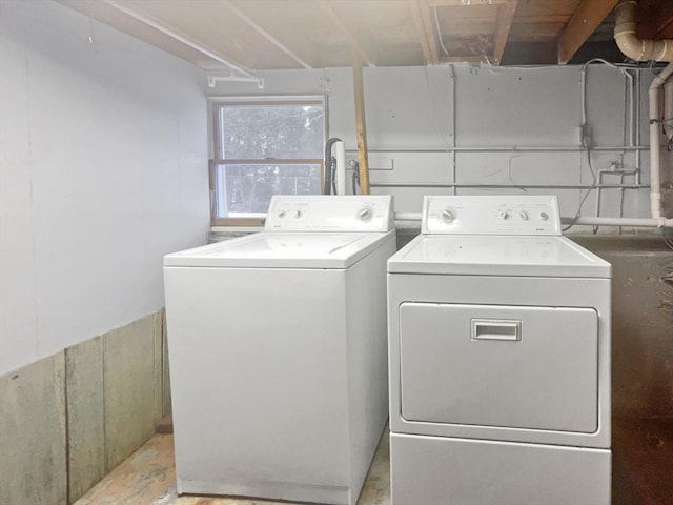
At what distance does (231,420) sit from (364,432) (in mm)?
519

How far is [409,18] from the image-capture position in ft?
8.77

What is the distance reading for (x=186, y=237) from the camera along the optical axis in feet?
10.4

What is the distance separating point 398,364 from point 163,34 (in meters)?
2.04

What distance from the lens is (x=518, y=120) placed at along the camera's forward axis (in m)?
3.22

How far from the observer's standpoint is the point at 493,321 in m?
1.67

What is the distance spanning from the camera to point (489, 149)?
10.6 feet

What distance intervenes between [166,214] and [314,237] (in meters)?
0.90

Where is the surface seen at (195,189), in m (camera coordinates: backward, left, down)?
(-3.31, 0.89, -0.39)

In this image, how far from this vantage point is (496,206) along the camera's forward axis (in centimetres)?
270

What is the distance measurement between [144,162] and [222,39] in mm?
776

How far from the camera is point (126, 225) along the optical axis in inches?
100

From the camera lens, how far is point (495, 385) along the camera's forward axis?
169 cm

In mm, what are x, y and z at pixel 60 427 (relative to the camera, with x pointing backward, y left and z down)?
(-2055, 1073, 681)

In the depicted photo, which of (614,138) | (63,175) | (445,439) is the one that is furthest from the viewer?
(614,138)

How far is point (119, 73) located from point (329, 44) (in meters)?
1.35

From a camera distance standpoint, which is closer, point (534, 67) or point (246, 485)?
point (246, 485)

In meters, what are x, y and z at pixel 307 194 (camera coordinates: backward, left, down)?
(-3.54, 0.19, -0.39)

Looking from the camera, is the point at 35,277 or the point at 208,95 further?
the point at 208,95

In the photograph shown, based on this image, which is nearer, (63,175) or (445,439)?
(445,439)

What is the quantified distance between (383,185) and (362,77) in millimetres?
672

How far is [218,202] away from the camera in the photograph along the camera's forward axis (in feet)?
11.8

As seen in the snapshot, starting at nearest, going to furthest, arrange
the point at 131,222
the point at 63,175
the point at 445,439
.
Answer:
the point at 445,439, the point at 63,175, the point at 131,222
